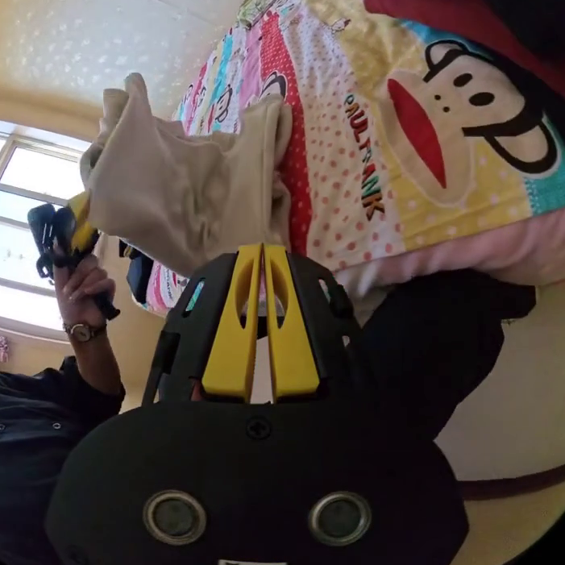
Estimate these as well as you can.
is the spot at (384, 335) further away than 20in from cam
Nope.
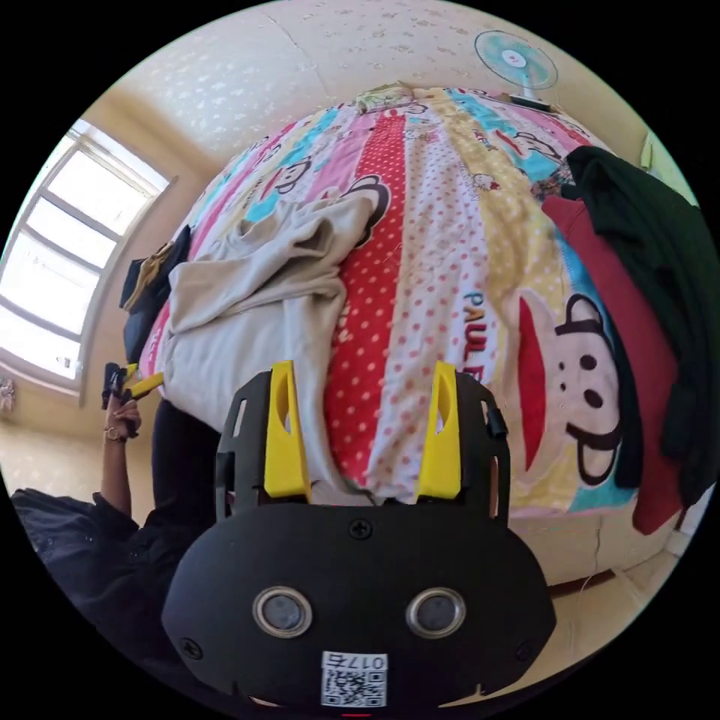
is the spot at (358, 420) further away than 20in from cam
Nope.
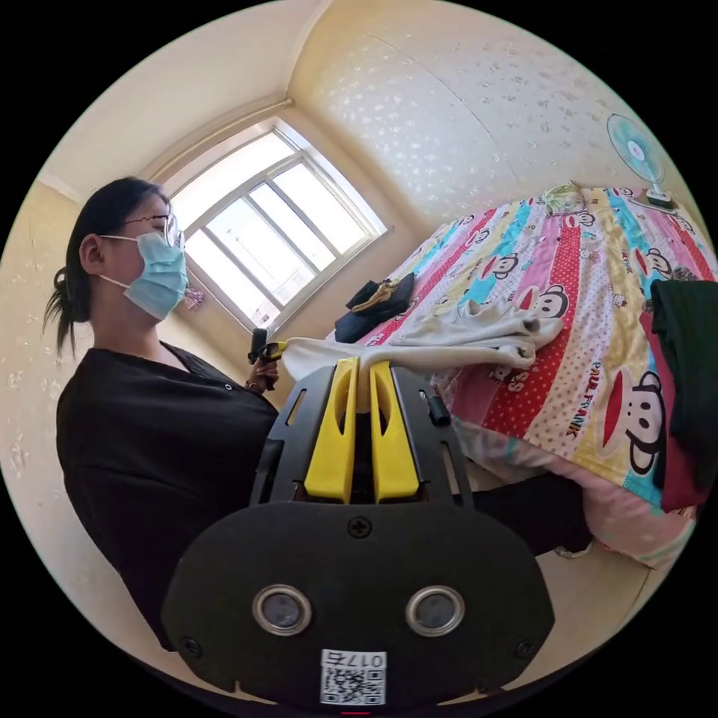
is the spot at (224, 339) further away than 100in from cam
Nope.
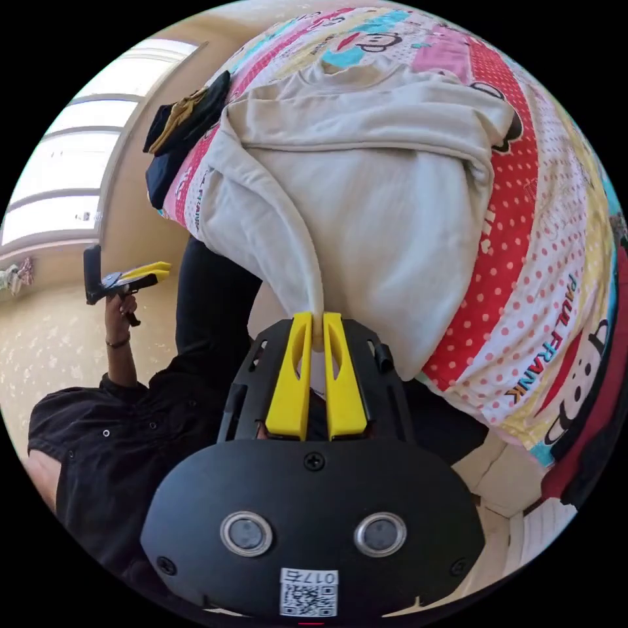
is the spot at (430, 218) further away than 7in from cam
Nope.
